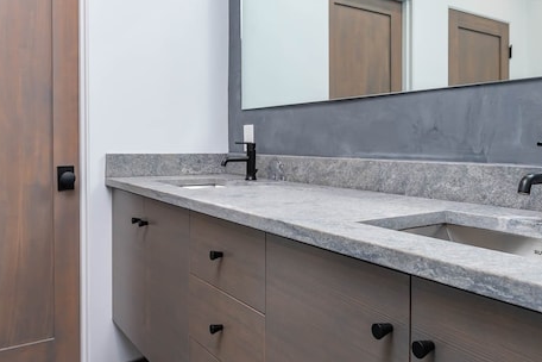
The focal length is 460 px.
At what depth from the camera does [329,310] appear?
0.84 m

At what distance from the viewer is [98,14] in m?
1.97

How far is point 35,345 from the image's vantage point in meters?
1.97

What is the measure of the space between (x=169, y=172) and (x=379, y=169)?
1.07 meters

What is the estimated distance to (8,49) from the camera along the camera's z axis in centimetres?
186

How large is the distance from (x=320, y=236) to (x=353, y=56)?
103cm

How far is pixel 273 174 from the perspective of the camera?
6.60ft

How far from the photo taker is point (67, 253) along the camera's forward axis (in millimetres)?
2021

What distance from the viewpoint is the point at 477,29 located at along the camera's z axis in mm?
1230

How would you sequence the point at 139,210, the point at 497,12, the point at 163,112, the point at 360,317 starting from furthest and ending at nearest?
the point at 163,112, the point at 139,210, the point at 497,12, the point at 360,317

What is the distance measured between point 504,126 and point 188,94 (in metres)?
1.49

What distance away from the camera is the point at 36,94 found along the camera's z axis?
1926 mm

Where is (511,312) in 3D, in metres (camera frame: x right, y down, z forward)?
(0.28, 0.16, 0.54)

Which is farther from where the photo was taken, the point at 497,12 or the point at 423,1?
the point at 423,1

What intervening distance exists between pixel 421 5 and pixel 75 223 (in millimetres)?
1610

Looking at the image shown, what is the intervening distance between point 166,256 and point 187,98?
0.94 m

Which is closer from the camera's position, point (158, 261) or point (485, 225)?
point (485, 225)

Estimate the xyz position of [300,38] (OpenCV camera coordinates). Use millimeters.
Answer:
(126, -611, 1961)

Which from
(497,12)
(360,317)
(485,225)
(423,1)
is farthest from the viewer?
(423,1)

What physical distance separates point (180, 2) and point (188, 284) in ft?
4.55

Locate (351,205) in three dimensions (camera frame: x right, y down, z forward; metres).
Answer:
(0.20, 0.06, 1.15)

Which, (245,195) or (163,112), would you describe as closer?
(245,195)

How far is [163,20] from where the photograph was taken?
84.2 inches
